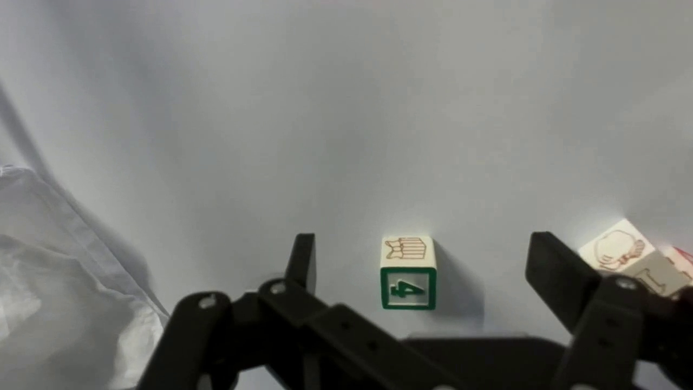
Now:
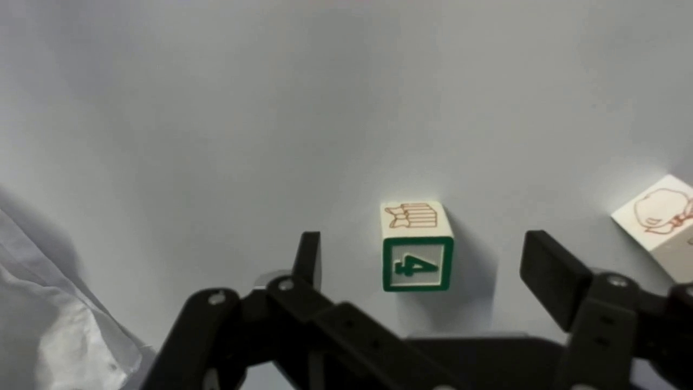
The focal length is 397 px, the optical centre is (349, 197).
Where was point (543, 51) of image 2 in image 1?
[507, 123]
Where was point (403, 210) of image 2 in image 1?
[399, 244]
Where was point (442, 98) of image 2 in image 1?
[428, 157]
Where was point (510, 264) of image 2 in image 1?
[494, 288]
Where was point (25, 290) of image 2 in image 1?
[111, 296]
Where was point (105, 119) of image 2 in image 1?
[174, 171]
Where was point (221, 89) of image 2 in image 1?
[259, 150]
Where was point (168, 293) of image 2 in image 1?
hidden
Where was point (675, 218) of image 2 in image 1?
[623, 256]
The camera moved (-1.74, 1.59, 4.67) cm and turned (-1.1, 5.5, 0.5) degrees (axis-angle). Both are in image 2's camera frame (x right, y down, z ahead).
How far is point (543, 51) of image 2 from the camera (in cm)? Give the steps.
In image 1: (507, 123)
Lens distortion: small
Without the rotation = (507, 123) rotated by (1.1, -5.5, -0.5) degrees = (464, 116)
Disparity in x = 464 - 543 = -79 px
Pixels from centre = 464 - 349 = 115 px
Depth = (focal length × move right - pixels from centre × move ahead) / disparity = (397 × (-1.74) - 115 × 4.67) / (-79) = (-690.78 - 537.05) / (-79) = -1227.83 / (-79) = 15.5 cm
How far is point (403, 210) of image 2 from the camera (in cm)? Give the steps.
In image 1: (399, 244)
Lens distortion: small
Without the rotation = (399, 244) rotated by (1.1, -5.5, -0.5) degrees = (361, 236)
Disparity in x = 361 - 403 = -42 px
Pixels from centre = 361 - 349 = 12 px
Depth = (focal length × move right - pixels from centre × move ahead) / disparity = (397 × (-1.74) - 12 × 4.67) / (-42) = (-690.78 - 56.04) / (-42) = -746.82 / (-42) = 17.8 cm
